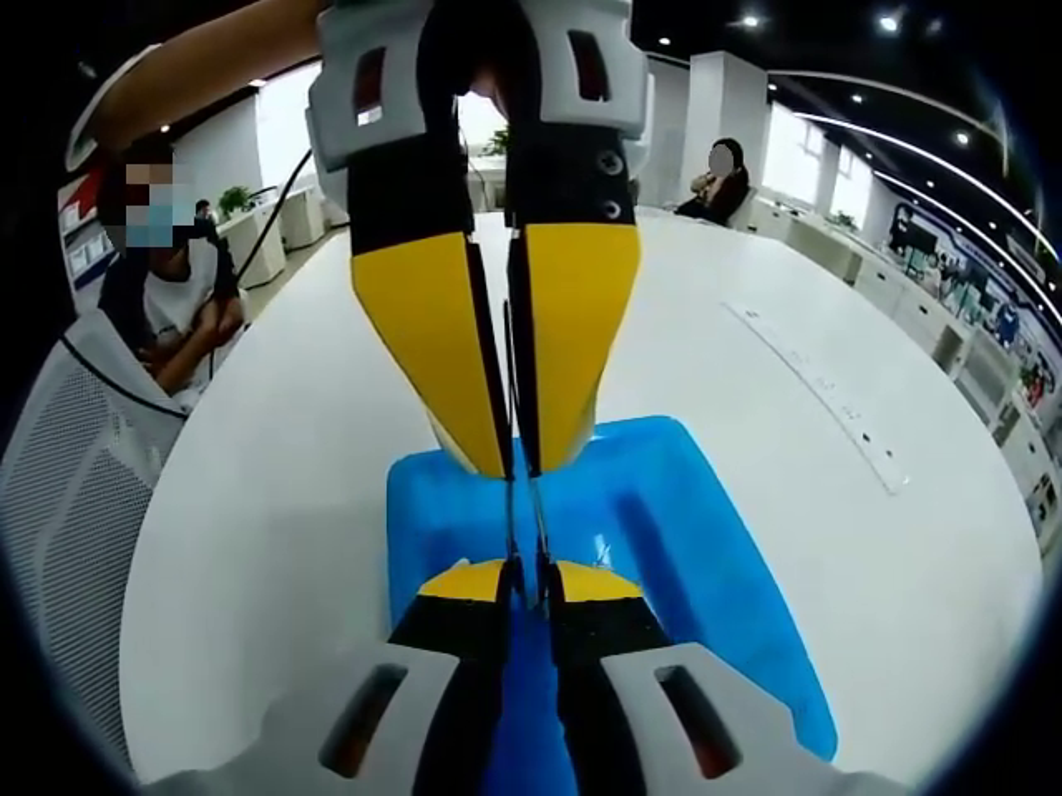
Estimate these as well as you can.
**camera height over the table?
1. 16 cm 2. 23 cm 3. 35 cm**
1

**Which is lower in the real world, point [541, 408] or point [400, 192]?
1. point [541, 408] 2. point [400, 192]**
1

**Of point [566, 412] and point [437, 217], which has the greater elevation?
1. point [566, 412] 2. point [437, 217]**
2

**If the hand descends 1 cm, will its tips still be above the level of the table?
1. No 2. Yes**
2

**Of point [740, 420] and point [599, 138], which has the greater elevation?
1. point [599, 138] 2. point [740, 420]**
1

